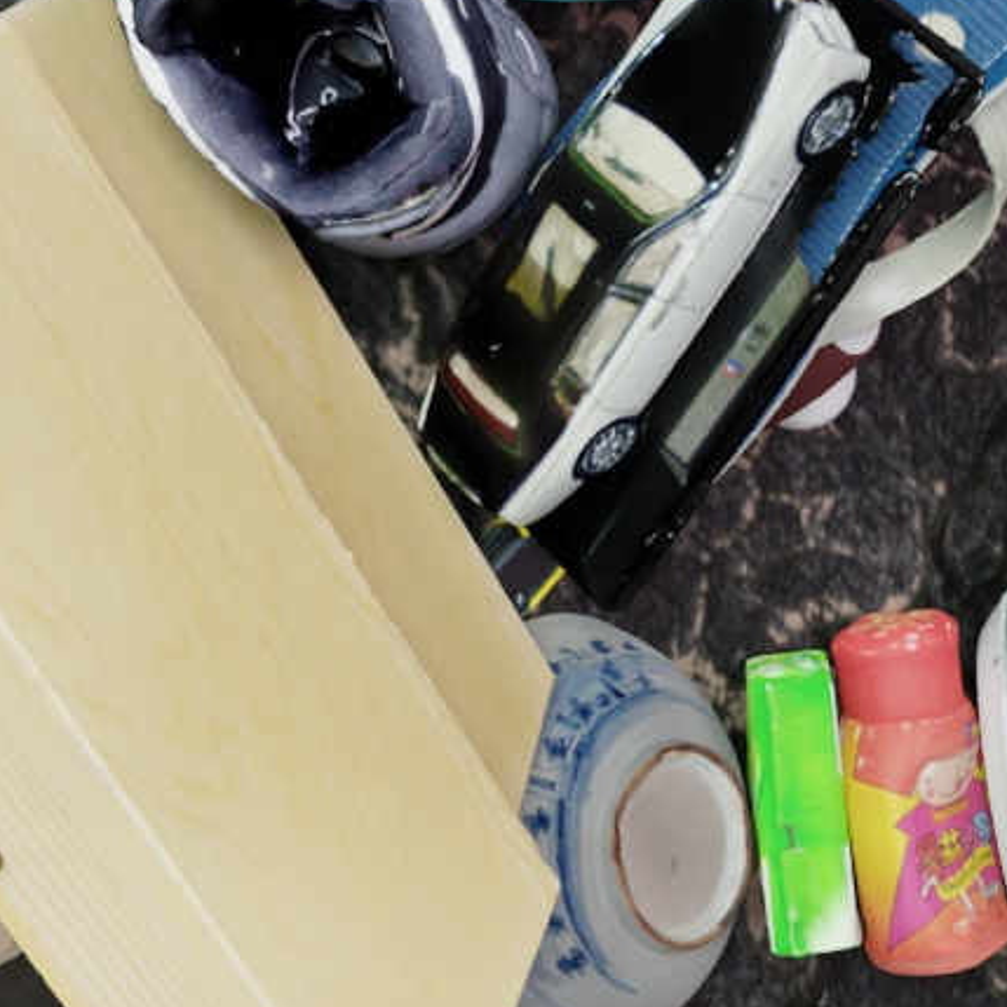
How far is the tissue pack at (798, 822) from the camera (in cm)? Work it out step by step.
Edge pixels: (784, 651), (819, 954)
Actual span ~ 10.5 cm
Span in the image = sqrt((819 - 784)**2 + (954 - 651)**2) = 305 px
Focal length ~ 2150 px
Distance from the camera = focal length * actual span / span in the image = 2150 * 10.5 / 305 = 74.0 cm
